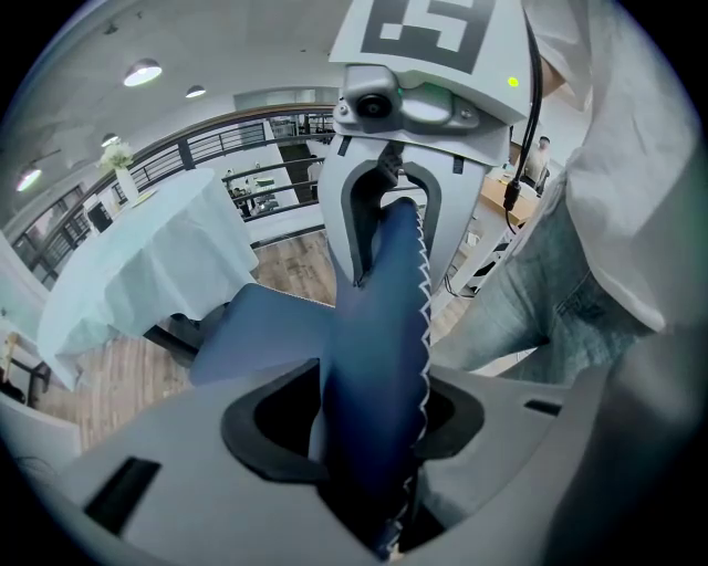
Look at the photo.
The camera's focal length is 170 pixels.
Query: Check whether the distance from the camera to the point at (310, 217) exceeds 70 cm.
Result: yep
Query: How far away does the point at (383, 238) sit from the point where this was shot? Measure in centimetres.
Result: It's 12.4 cm away.
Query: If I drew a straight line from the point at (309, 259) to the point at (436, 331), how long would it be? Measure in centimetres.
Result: My estimate is 100.6 cm.
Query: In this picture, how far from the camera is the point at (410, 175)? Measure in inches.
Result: That's 3.3 in.
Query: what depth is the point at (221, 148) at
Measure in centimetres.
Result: Roughly 397.0 cm.
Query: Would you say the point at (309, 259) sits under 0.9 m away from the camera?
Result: nope
